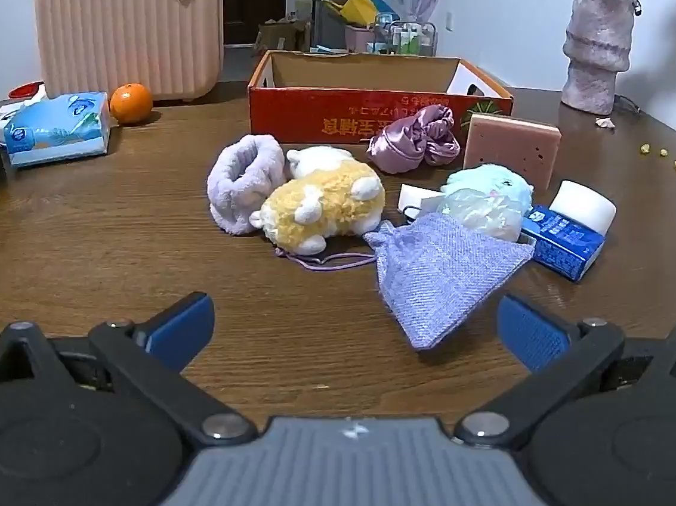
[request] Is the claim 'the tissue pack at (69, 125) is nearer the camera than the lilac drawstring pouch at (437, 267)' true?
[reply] no
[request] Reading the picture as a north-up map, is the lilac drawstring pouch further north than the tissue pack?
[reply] no
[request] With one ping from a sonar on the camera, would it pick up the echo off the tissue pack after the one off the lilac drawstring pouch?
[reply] yes
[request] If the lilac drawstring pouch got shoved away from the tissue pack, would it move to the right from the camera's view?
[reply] yes
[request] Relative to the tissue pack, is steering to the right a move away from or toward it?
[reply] away from
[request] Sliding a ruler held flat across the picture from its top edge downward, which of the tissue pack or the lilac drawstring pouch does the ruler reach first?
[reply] the tissue pack
